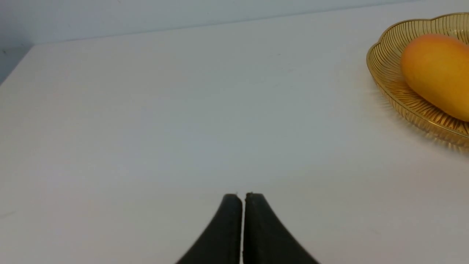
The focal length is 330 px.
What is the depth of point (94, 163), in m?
0.341
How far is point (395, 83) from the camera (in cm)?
37.1
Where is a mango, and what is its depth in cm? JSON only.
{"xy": [440, 73], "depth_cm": 31.2}
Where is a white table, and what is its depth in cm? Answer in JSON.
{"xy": [146, 128], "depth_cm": 37.6}
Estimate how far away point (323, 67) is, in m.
0.439
